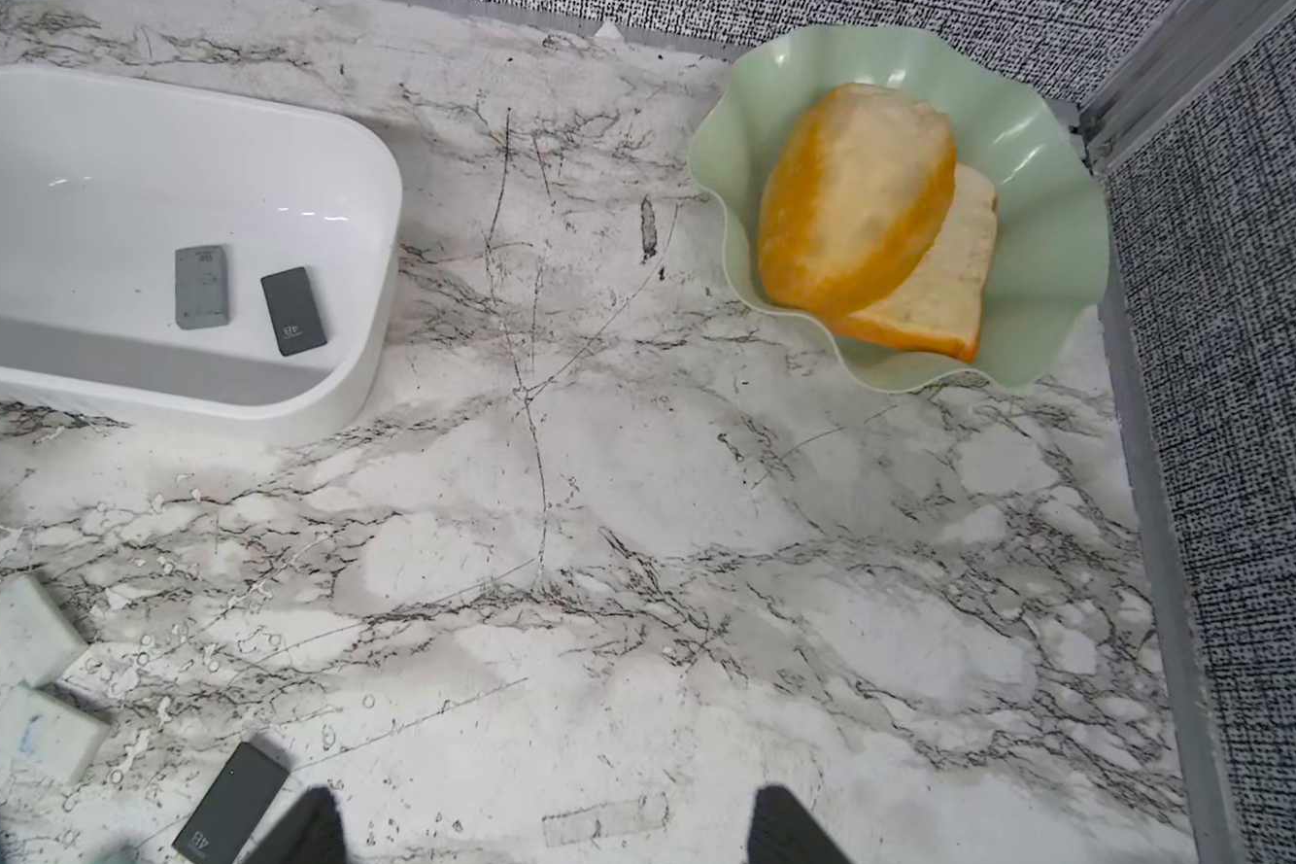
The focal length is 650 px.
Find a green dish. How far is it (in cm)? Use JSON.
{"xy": [1045, 283], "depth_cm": 35.6}
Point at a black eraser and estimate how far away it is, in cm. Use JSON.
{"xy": [249, 781], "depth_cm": 28.8}
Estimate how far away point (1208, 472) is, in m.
0.387
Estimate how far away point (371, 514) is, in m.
0.341
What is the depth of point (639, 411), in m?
0.372
